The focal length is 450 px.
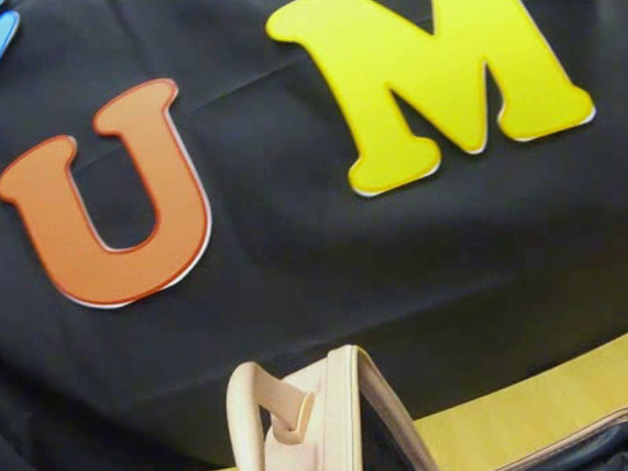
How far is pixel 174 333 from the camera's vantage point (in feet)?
1.72

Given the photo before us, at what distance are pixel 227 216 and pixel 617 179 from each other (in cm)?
51.0

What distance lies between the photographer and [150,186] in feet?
1.67

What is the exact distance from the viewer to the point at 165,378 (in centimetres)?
53.0

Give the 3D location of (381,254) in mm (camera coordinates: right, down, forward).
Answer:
(79, 24, 499)

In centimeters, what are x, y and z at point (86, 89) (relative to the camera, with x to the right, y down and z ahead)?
(-29.7, -24.2, 50.5)

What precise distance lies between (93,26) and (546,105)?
604 mm

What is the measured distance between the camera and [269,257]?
20.03 inches

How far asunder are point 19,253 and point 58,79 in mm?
295

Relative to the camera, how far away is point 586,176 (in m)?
0.47

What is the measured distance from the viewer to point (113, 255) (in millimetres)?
518

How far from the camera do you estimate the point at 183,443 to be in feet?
1.77

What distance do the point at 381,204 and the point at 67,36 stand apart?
519mm

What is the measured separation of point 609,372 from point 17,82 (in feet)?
3.20

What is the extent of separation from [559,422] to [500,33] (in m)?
0.54

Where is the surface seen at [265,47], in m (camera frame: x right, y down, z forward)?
(-0.051, -0.264, 0.483)

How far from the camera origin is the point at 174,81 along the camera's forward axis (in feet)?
1.63

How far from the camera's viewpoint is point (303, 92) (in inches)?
19.15
